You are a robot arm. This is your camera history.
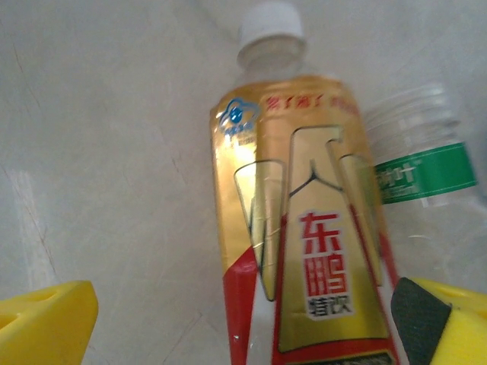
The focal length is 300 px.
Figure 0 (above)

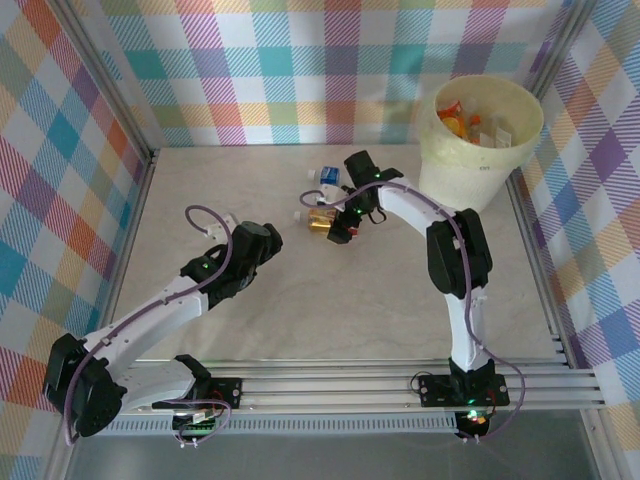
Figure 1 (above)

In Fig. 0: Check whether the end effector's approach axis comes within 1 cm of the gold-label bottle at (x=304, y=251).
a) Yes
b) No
b)
